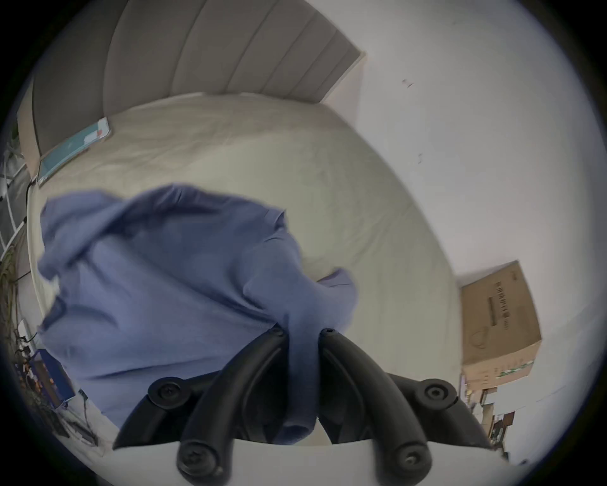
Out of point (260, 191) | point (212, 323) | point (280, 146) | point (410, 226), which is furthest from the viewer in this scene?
point (410, 226)

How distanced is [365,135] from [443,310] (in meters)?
0.912

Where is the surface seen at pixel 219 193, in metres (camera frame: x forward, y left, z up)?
(0.222, 0.114, 0.068)

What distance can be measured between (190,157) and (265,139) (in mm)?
171

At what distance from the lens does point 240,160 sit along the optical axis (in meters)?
0.267

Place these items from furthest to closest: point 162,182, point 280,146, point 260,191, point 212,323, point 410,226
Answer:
point 410,226 → point 280,146 → point 260,191 → point 162,182 → point 212,323

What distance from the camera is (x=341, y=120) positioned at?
2.523 feet

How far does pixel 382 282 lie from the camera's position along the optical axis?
35.2 centimetres

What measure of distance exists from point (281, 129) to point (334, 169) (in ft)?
0.553

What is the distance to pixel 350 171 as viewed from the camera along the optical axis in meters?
0.495

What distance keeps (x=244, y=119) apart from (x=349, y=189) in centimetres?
30.4

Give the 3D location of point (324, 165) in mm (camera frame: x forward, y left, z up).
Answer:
(415, -51, 193)

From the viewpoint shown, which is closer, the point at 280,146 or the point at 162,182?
the point at 162,182

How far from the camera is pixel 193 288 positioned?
154mm

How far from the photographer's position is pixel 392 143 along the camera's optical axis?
76.2 cm

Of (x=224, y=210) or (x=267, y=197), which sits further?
(x=267, y=197)

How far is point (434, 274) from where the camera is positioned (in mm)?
604

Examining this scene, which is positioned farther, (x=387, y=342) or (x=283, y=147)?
(x=283, y=147)

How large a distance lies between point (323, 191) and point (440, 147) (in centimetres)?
78.6

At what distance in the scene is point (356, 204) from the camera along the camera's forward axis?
421 mm

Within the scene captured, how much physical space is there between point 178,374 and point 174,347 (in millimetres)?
27

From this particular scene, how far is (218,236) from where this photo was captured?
0.613ft

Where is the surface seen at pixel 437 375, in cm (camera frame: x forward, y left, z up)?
(36.4, -42.9, -42.1)
